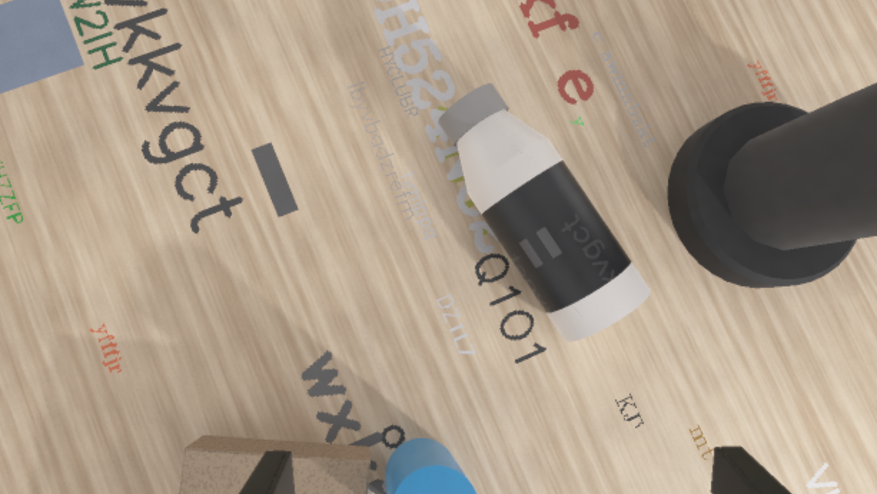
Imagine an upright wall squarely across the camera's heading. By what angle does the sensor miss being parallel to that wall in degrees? 80
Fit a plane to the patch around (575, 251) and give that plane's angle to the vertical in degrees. 81
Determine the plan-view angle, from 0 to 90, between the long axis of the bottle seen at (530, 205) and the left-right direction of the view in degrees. 57
